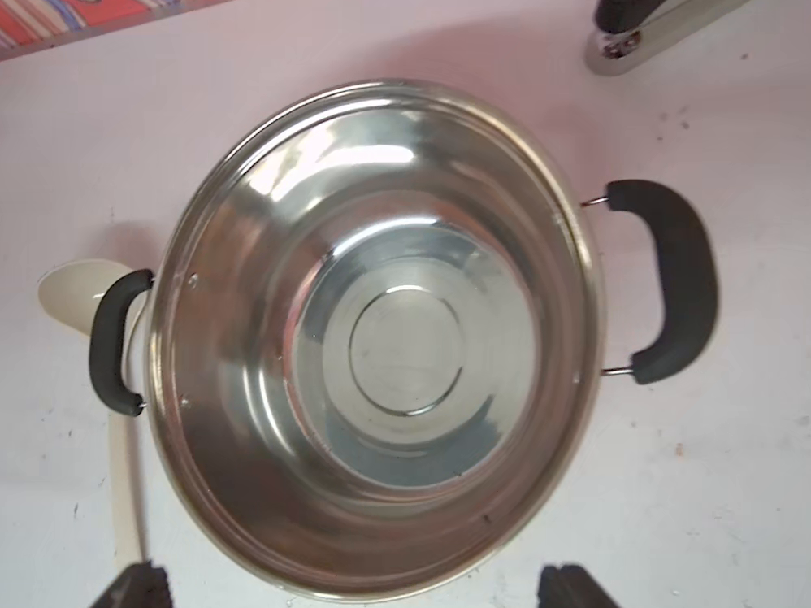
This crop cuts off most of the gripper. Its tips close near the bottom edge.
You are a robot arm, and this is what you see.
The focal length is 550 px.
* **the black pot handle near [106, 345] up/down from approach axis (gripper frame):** 10 cm down
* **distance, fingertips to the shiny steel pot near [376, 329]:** 32 cm
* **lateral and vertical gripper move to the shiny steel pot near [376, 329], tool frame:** 1 cm right, 12 cm down
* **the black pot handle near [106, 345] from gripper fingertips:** 30 cm
